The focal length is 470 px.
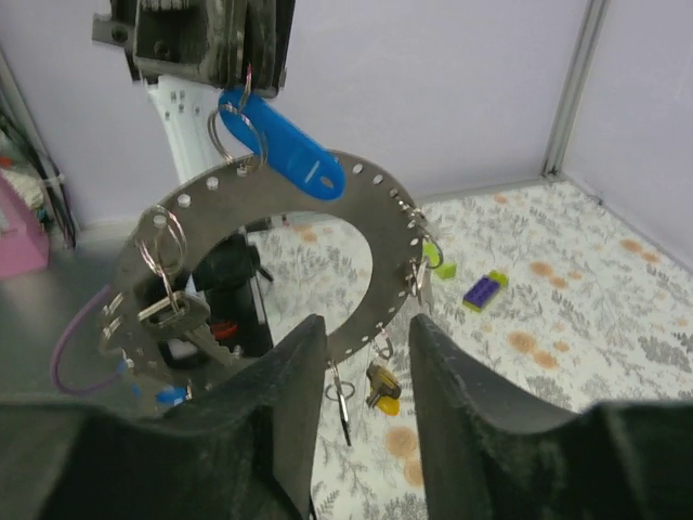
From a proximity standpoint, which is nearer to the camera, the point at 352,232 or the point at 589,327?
the point at 589,327

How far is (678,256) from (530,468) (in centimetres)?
95.8

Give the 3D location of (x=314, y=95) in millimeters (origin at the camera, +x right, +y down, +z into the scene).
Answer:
(-56, -296, 852)

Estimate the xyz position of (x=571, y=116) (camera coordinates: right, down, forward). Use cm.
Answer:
(49.7, -31.7, 100.8)

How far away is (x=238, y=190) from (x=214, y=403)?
0.095 m

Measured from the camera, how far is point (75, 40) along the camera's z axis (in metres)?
0.701

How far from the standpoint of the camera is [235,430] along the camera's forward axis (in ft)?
0.200

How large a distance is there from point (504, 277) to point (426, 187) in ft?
1.177

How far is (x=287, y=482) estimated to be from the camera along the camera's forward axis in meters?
0.080

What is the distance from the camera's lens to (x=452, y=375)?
3.58 inches

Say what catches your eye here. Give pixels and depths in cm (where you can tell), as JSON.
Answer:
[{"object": "keyring", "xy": [379, 211]}, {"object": "block", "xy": [484, 288], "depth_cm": 71.6}, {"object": "yellow-headed key", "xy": [383, 384]}, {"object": "blue tag", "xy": [286, 155], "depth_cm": 15.5}, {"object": "silver key", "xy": [182, 319]}]

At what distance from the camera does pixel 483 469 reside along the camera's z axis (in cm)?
5.1

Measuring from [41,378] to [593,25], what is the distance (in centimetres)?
110.6

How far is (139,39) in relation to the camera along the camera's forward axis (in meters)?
0.186

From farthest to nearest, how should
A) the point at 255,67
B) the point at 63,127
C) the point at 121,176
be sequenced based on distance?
1. the point at 121,176
2. the point at 63,127
3. the point at 255,67

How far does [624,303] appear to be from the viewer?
0.711 meters

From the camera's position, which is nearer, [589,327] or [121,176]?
[589,327]

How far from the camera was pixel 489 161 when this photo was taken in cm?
105.3
